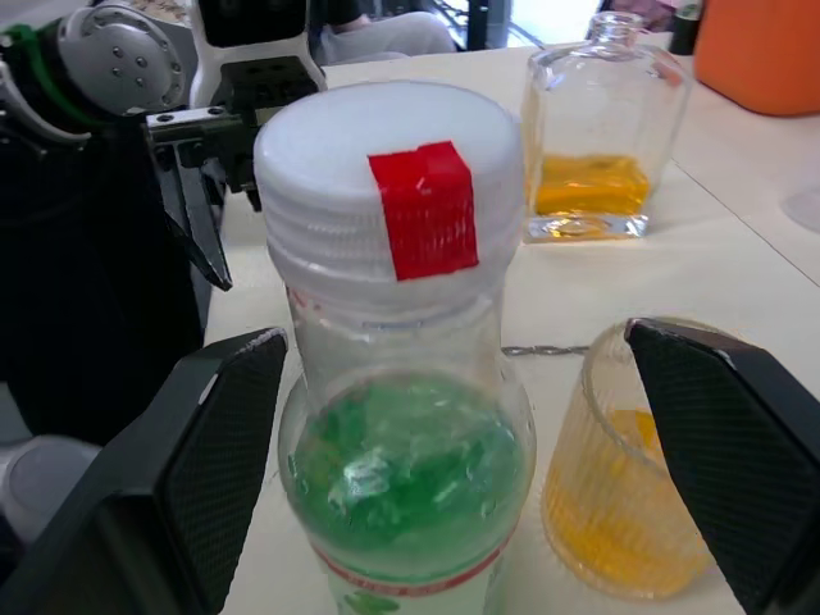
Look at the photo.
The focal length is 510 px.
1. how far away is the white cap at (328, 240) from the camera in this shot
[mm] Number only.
64
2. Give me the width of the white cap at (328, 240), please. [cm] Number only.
3.6
